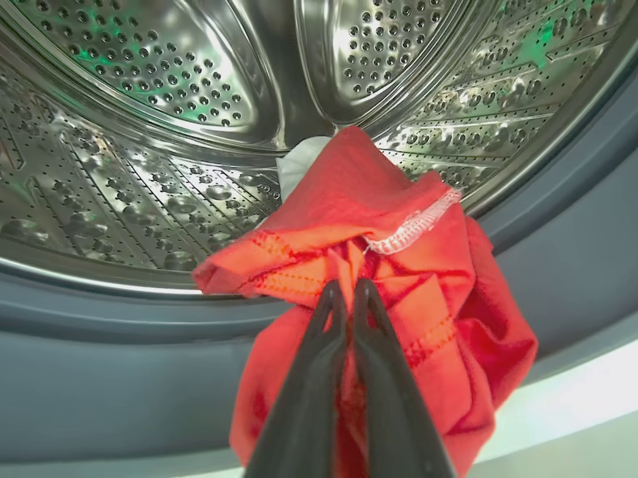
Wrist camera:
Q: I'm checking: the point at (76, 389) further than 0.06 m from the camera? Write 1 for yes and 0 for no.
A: 1
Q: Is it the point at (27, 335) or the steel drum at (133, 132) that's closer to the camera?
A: The point at (27, 335)
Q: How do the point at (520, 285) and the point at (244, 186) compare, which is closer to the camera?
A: The point at (520, 285)
